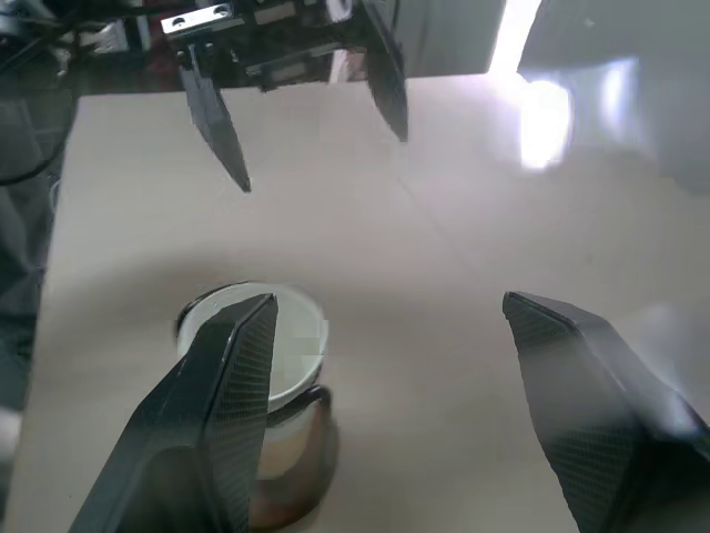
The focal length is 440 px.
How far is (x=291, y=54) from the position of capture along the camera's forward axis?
0.669ft

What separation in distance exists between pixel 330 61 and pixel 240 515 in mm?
198

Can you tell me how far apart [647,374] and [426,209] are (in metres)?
0.452

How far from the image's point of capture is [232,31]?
19.1 centimetres

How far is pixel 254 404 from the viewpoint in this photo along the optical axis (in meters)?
0.084

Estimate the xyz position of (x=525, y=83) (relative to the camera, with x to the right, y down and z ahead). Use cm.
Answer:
(33.3, -34.5, 82.4)

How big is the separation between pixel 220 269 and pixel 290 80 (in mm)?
236

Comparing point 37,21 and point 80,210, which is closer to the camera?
point 37,21

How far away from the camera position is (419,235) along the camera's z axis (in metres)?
0.472

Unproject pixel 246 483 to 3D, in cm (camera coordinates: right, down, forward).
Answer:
(-1.8, 3.8, 7.5)

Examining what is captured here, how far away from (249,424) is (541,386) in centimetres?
5.6

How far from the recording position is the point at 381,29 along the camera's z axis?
0.652ft

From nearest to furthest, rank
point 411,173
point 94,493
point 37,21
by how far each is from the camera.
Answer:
1. point 94,493
2. point 37,21
3. point 411,173

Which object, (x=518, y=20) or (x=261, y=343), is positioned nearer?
(x=261, y=343)

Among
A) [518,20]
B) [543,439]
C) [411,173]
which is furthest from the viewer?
[518,20]

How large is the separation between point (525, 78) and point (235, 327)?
92.9cm

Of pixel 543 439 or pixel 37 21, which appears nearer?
pixel 543 439

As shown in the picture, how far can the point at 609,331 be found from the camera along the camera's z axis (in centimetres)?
7.5

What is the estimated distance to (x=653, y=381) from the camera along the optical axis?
65mm

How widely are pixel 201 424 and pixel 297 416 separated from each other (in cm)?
15.4

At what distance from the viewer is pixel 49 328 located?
35.1 cm

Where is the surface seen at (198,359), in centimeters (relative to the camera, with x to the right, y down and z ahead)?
(-2.5, 1.5, 7.1)

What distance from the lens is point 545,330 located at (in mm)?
84
